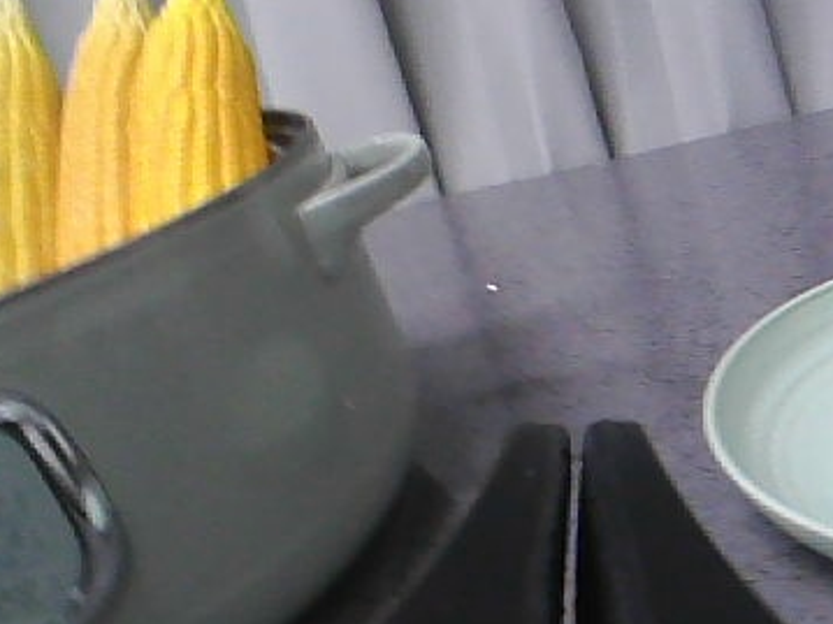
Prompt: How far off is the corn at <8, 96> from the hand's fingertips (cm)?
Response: 41.3 cm

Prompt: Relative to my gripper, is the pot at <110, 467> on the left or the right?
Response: left

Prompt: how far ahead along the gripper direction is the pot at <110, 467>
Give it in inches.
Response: 6.2 in

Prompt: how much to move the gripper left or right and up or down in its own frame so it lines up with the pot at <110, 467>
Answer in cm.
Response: 11.9 cm to the left, then 9.6 cm down

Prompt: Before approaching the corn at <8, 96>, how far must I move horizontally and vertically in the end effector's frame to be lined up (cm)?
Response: 22.1 cm to the left, then 4.6 cm down

